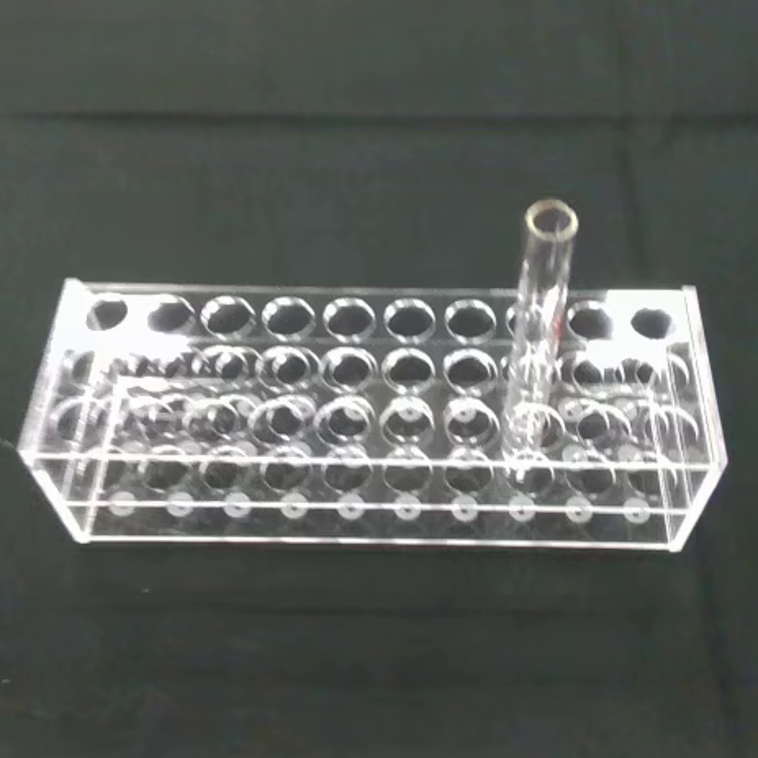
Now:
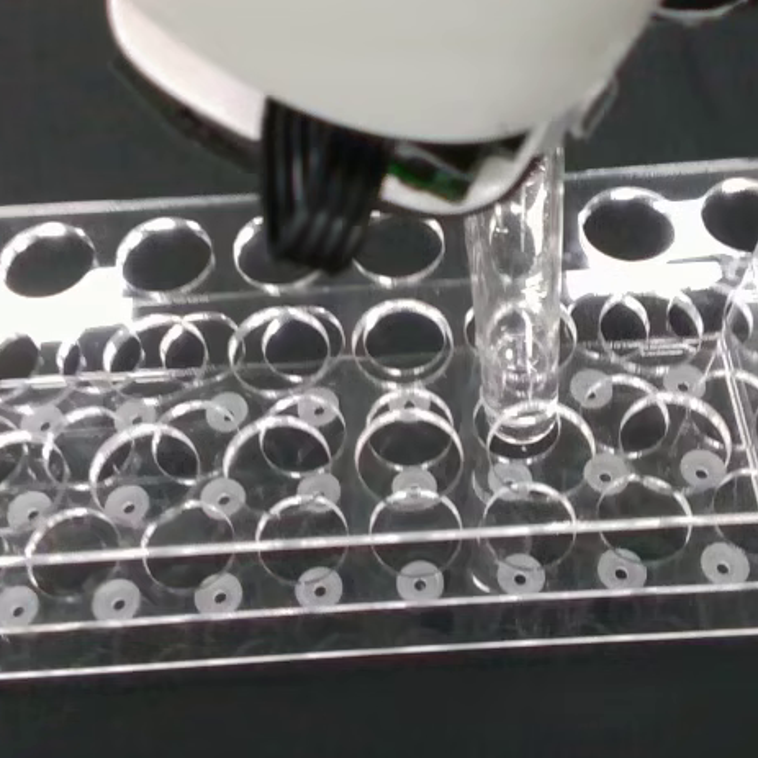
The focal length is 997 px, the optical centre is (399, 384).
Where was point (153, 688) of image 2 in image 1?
[314, 553]
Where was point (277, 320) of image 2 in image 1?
[403, 355]
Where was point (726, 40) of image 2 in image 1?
[677, 198]
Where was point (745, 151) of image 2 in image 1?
[680, 272]
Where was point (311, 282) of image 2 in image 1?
[422, 336]
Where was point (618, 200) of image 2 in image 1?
[588, 309]
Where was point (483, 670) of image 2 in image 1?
[498, 557]
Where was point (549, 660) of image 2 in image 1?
[535, 555]
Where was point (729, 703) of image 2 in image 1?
[632, 584]
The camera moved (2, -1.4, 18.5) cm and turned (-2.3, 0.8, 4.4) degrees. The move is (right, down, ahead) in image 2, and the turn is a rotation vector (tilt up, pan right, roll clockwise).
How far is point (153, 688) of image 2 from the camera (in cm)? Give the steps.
In image 1: (314, 553)
Lens distortion: small
With the camera's turn undone = (314, 553) rotated by (2.3, -0.8, -4.4) degrees = (312, 519)
Parallax in y = 519 - 688 = -169 px
Pixels from centre = 519 - 384 = 135 px
Depth = (focal length * move down - pixels from centre * move ahead) / parallax = (997 * (-1.4) - 135 * 18.5) / (-169) = (-1395.8 - 2497.5) / (-169) = -3893.3 / (-169) = 23.0 cm
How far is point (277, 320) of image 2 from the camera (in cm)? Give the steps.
In image 1: (403, 355)
Lens distortion: small
With the camera's turn undone = (403, 355) rotated by (2.3, -0.8, -4.4) degrees = (385, 315)
Parallax in x = 385 - 277 = 108 px
Pixels from centre = 385 - 399 = -14 px
Depth = (focal length * move right - pixels from centre * move ahead) / parallax = (997 * 2 - (-14) * 18.5) / 108 = (1994 - (-259)) / 108 = 2253 / 108 = 20.9 cm
